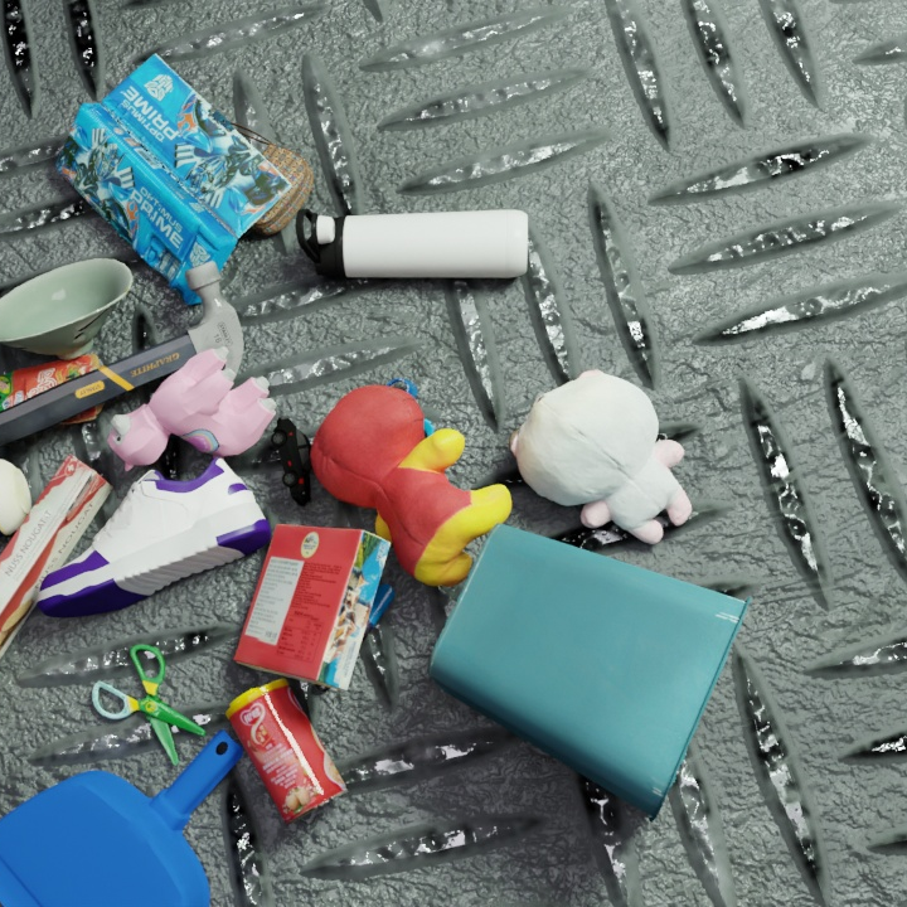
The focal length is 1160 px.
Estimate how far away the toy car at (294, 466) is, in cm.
117.4
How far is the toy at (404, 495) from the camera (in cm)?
110.3
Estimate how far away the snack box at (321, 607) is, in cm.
109.2
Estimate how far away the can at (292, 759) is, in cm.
108.7
